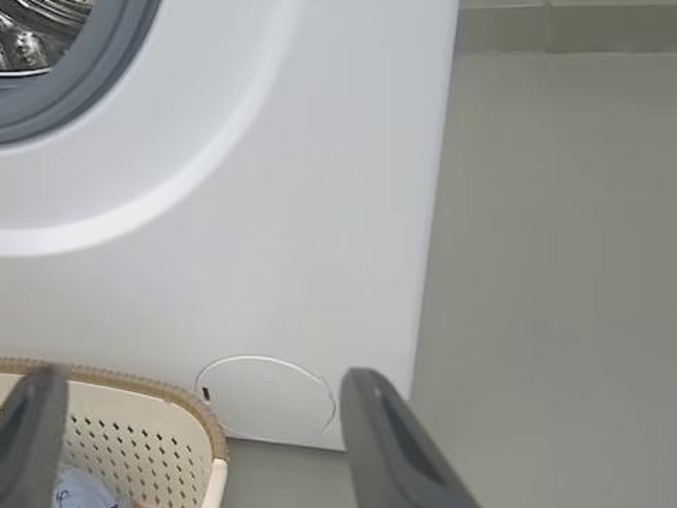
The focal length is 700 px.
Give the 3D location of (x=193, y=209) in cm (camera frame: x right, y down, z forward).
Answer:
(-8.2, -2.5, 39.2)

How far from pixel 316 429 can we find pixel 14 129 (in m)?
0.300

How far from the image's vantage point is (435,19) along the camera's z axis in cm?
31.3

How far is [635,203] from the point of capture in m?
0.759

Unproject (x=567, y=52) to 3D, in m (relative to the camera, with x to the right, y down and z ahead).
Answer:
(0.285, -0.257, 0.985)

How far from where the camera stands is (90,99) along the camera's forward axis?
37.4cm

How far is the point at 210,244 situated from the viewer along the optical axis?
0.410 metres

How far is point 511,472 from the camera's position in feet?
1.776

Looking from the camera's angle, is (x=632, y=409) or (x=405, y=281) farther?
(x=632, y=409)

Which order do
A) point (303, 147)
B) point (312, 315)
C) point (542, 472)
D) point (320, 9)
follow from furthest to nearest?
point (542, 472)
point (312, 315)
point (303, 147)
point (320, 9)

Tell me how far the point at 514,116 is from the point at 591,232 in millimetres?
211

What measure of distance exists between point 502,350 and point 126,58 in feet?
1.334

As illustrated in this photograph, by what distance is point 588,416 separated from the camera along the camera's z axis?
576 millimetres

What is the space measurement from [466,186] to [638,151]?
0.601ft

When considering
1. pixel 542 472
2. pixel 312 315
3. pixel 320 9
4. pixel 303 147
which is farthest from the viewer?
pixel 542 472

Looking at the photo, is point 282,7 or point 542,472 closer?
point 282,7

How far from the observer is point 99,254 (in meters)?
0.423

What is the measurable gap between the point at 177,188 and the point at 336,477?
0.876 ft

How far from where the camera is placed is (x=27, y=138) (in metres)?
0.396

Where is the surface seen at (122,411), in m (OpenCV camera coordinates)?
(-0.149, 0.110, 0.465)

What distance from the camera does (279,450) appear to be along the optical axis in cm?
55.2

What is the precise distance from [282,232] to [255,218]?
1.7 cm

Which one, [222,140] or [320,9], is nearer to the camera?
[320,9]
